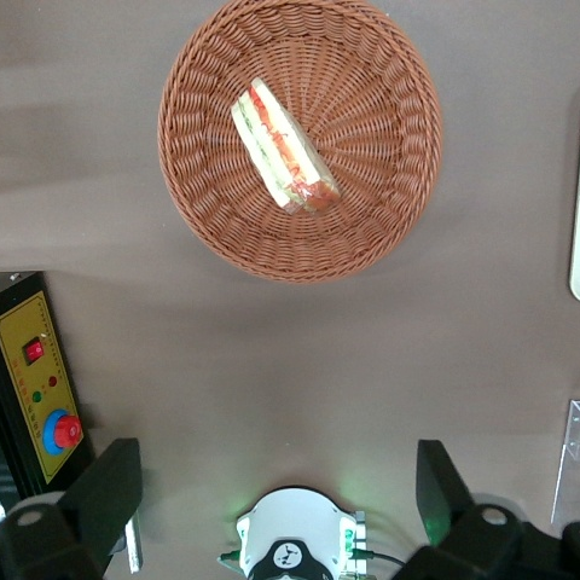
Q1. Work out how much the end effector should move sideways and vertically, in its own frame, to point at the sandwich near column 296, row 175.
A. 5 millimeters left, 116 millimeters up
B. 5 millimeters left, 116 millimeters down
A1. A. 5 millimeters left, 116 millimeters up

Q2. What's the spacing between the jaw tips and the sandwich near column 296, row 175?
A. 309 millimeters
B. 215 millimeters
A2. A. 309 millimeters

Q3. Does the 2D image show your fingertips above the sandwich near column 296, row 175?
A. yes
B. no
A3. B. no

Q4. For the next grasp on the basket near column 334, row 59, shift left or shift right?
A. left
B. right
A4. B. right

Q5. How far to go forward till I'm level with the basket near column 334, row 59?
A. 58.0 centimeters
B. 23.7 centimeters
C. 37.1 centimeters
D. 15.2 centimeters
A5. C. 37.1 centimeters

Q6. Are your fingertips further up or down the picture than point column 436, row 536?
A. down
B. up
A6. B. up

